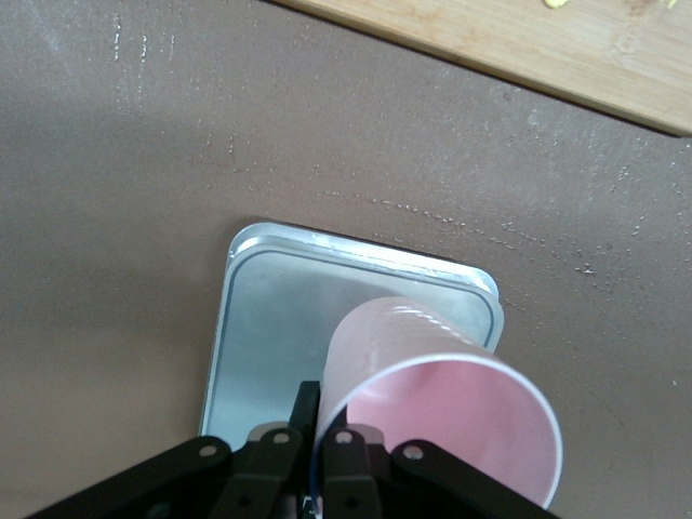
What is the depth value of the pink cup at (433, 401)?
It's about 19.9 centimetres away.

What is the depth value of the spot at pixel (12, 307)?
It's about 23.2 centimetres away.

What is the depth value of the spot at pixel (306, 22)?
It's about 20.0 centimetres away.

